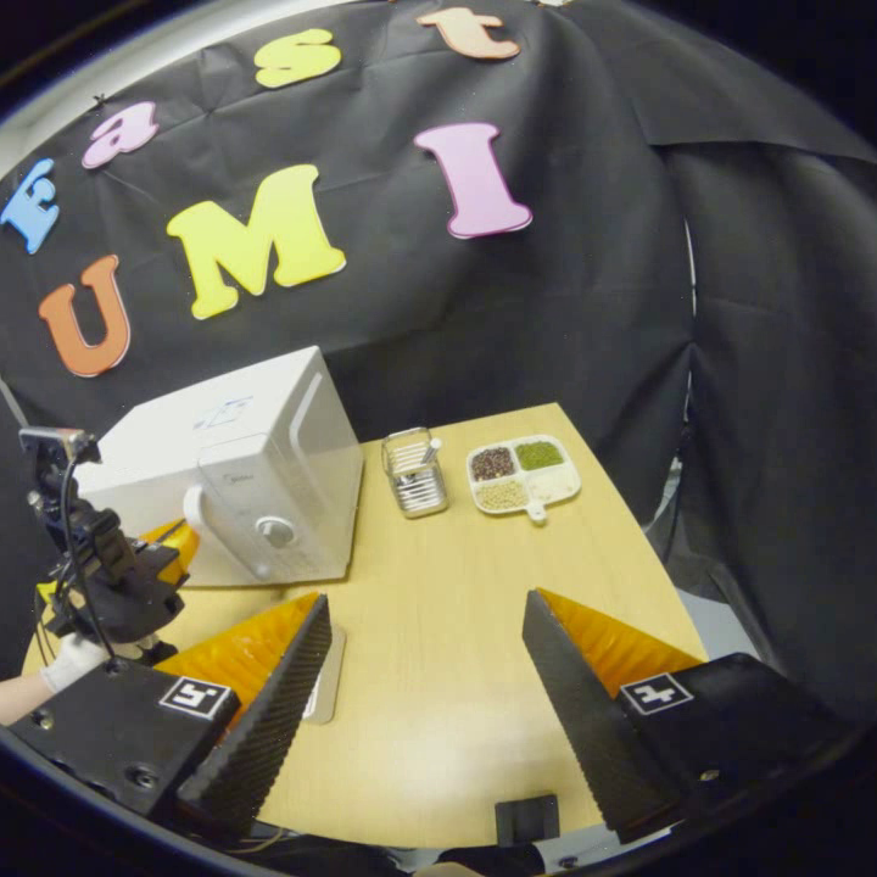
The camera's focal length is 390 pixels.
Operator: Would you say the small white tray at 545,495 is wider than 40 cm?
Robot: No.
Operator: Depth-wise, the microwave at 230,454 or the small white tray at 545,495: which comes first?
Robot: The microwave.
